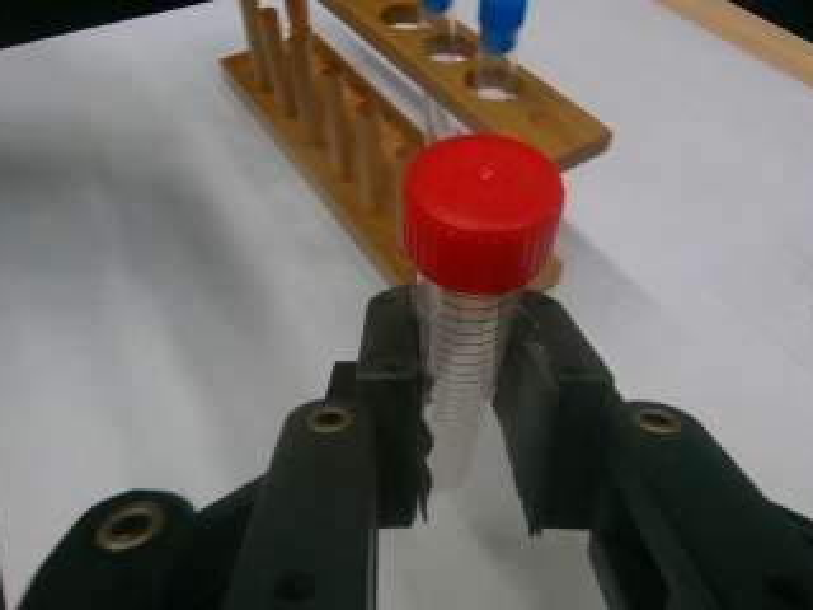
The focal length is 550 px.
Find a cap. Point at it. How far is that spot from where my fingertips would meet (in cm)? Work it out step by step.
Where the fingertips would meet: pixel (449, 336), depth: about 11.2 cm
Cap: pixel (483, 184), depth: about 6.0 cm
Ahead = object depth - fingertip depth = 6.0 - 11.2 = -5.2 cm
Right of the fingertips: about 0.0 cm
Down from the fingertips: about -2.0 cm
Total distance = sqrt(ahead^2 + right^2 + down^2) = sqrt((-5.2)^2 + 0.0^2 + (-2.0)^2) = 5.6 cm
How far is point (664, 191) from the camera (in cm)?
30.2
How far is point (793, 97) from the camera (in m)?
0.358
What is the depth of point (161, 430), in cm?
21.3
